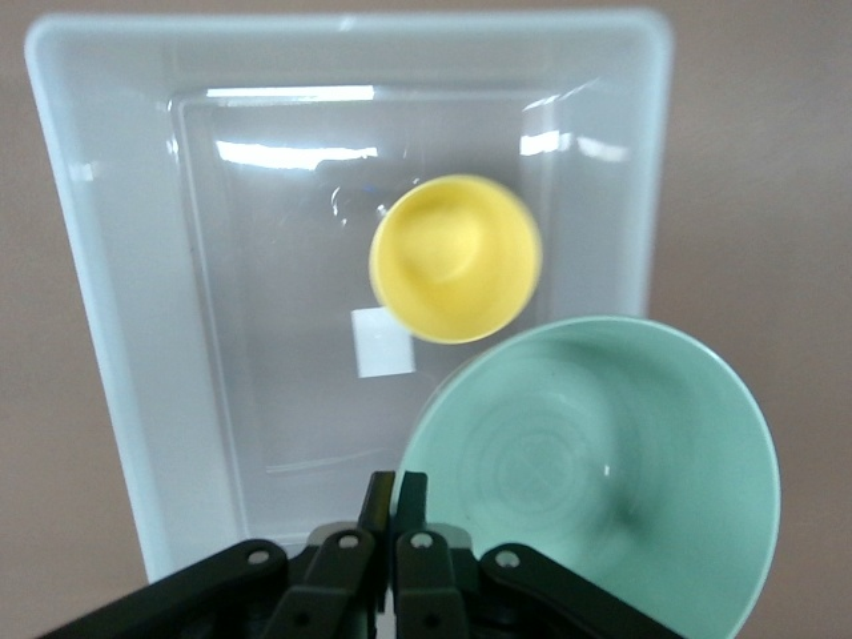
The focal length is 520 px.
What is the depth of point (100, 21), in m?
0.186
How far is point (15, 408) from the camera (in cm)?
32.4
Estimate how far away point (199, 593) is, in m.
0.097
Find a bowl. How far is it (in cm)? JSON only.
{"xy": [599, 442], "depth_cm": 20.7}
